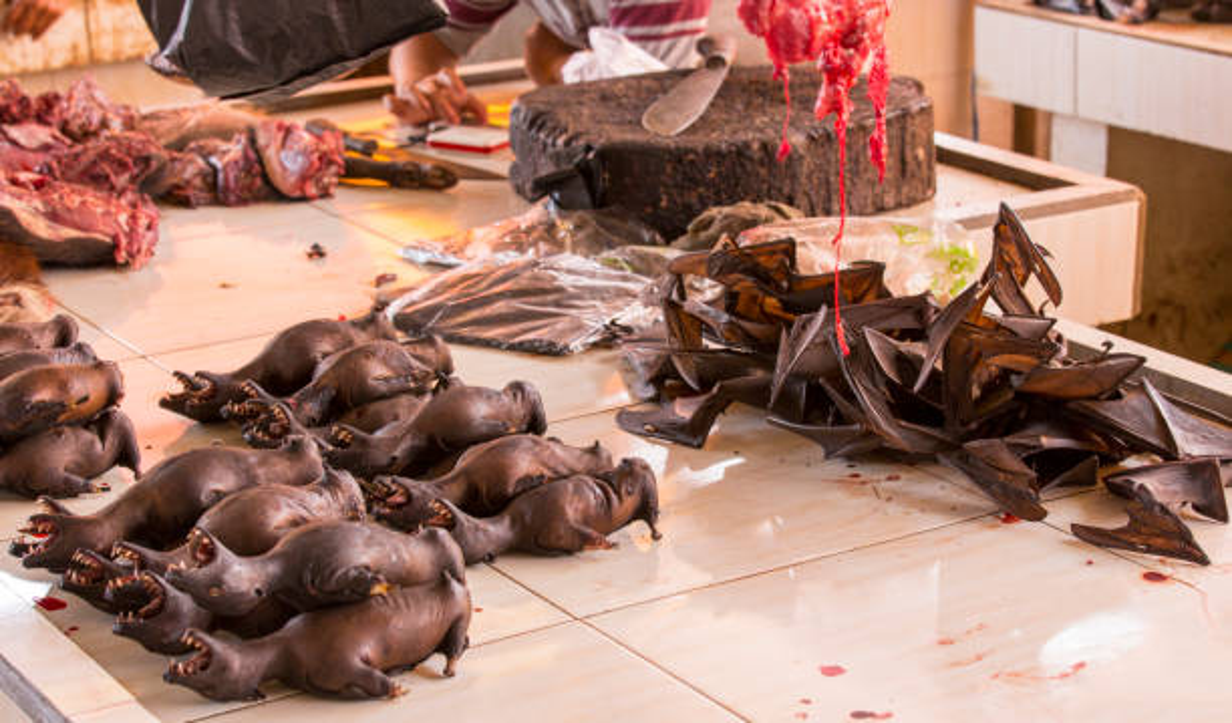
how far between the butcher's knife located at (691, 89) and the plastic bag located at (530, 305)
In m, please.
=> About 0.53 m apart.
how far between pixel (1090, 49) and pixel (1194, 508)
In m, please.
=> About 1.97 m apart.
how far between pixel (89, 260) and pixel (377, 25)
In m, please.
=> About 0.80 m apart.
farther from camera: the plastic bag located at (530, 305) than the butcher's knife?
=> No
Which is farther away in this picture, pixel (377, 25) or pixel (89, 260)?
=> pixel (89, 260)
Give me the depth of pixel (1090, 49). In m, please.
=> I'd say 4.10 m.
Tell me how far into the scene pixel (1194, 508) sits, measured from the camera. In m, please.
=> I'd estimate 2.24 m.
